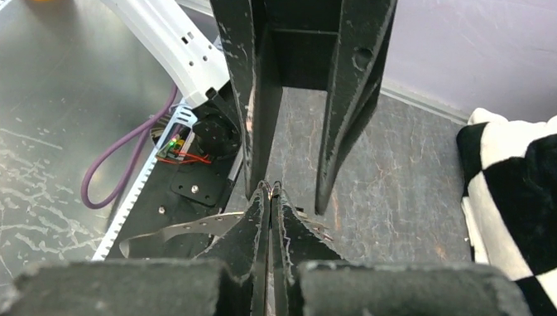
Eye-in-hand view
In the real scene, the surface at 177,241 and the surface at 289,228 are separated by 16.2 inches, point to point.
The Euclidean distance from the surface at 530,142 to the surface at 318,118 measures 12.3 inches.
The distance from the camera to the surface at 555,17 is 21.8 inches.
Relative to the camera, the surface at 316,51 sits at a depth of 7.5 inches.
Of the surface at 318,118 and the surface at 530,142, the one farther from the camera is the surface at 318,118.
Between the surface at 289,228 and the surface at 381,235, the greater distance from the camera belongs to the surface at 381,235.
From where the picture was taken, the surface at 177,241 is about 18.7 inches away.
